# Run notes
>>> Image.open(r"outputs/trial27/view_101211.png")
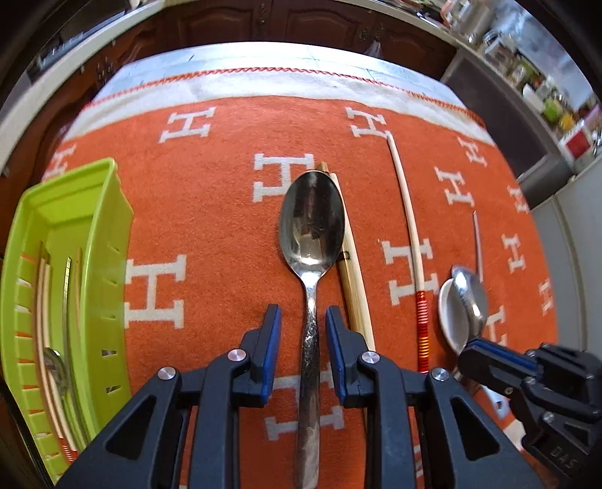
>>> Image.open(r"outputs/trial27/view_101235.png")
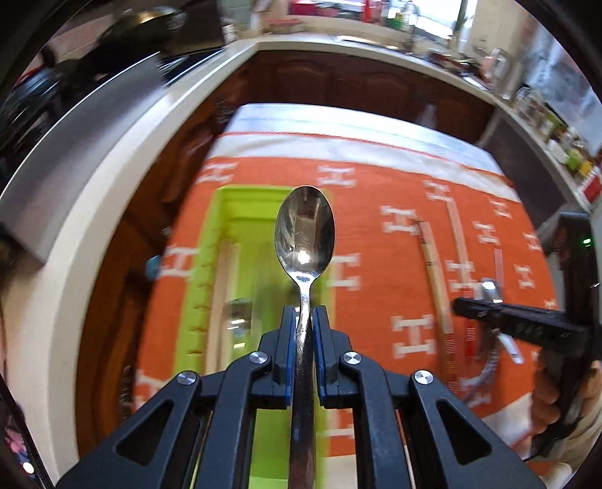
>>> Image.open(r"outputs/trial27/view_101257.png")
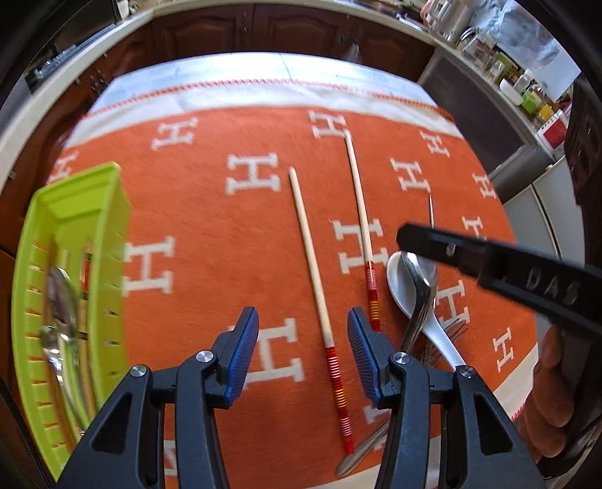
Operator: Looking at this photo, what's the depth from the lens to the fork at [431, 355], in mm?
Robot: 158
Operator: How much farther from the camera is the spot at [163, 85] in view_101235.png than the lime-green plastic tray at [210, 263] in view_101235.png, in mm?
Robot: 55
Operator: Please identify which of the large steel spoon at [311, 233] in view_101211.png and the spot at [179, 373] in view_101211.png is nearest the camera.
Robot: spot at [179, 373] in view_101211.png
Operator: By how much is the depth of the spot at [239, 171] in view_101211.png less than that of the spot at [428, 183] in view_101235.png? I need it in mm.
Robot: 172
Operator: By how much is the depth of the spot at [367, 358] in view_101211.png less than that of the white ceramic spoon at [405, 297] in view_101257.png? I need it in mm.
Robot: 92
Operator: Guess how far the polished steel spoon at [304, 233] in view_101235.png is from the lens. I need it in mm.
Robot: 151
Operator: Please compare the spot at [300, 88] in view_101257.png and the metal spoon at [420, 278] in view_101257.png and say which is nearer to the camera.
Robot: metal spoon at [420, 278] in view_101257.png
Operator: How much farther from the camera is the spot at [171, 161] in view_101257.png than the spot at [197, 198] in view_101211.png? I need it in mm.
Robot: 41
